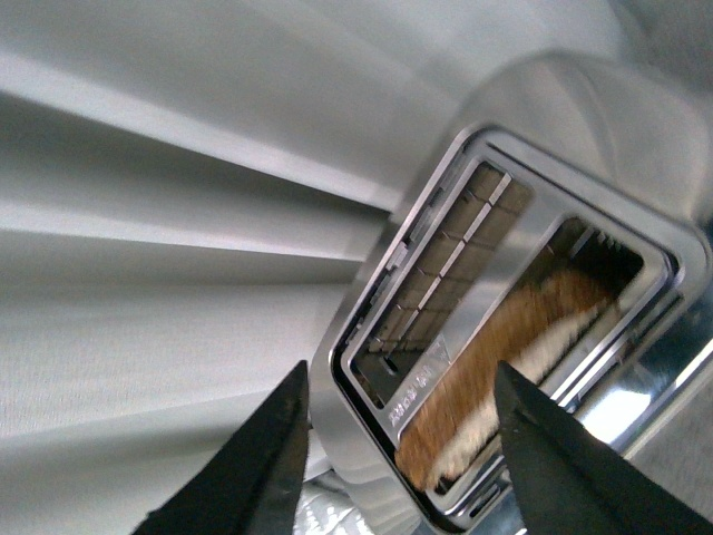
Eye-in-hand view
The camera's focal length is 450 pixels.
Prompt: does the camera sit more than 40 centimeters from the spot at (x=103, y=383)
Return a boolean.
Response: false

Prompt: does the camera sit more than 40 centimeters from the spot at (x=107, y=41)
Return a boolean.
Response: false

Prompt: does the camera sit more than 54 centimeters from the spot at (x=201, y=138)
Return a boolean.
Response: false

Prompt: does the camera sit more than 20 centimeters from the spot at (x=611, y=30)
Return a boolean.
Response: true

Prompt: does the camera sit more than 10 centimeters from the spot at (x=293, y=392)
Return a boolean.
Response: false

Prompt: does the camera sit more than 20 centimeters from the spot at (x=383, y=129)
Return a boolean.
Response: true

